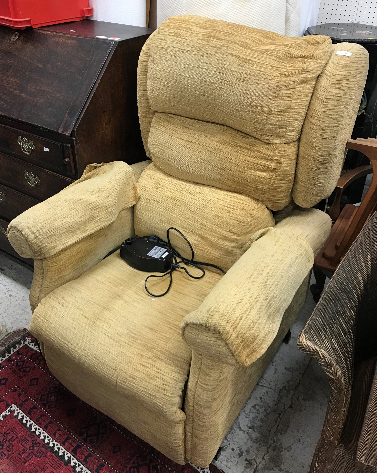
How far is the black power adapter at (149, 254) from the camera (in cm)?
122.8
